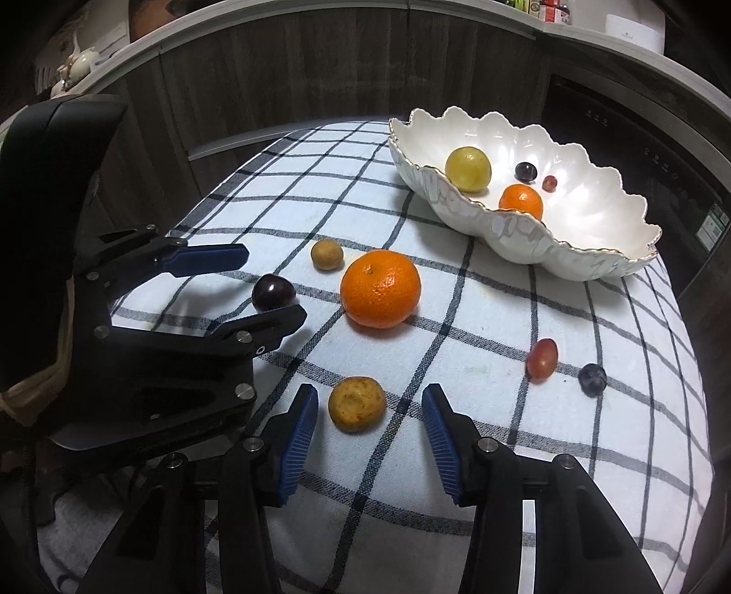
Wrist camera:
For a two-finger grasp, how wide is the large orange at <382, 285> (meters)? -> About 0.04 m, judging by the image.
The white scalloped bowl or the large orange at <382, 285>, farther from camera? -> My answer is the white scalloped bowl.
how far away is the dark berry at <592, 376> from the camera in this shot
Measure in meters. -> Estimated at 0.13 m.
